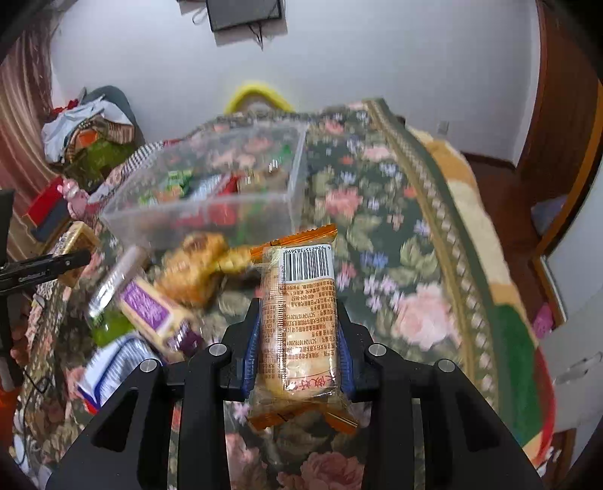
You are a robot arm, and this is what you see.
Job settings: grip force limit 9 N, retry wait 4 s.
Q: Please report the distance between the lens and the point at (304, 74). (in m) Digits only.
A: 1.075
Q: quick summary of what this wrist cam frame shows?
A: A gripper is holding a clear snack pack with orange ends over a flowery cloth, with other packets and a clear plastic bin behind it and a pale wall at the back.
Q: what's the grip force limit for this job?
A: 9 N
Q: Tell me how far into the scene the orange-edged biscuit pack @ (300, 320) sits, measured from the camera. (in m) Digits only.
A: 0.097
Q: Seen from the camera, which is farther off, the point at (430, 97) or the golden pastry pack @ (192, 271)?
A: point at (430, 97)
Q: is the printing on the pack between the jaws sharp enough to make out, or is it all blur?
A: It's fairly sharp, the barcode lines and blocks of print show up clearly.
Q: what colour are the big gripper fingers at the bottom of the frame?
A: They're mostly black, with some blue on the inner faces.
